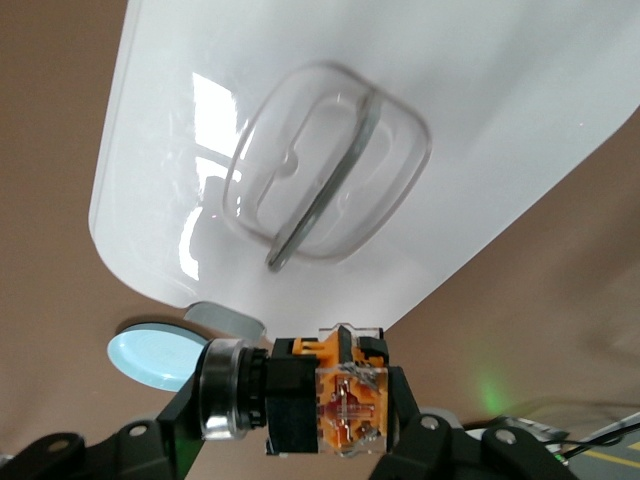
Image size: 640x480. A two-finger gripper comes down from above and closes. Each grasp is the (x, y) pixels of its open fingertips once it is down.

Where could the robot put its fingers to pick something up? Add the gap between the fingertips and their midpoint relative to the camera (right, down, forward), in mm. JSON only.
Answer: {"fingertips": [[297, 187], [340, 213]], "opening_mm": 31, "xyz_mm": [-2, -24, 230]}

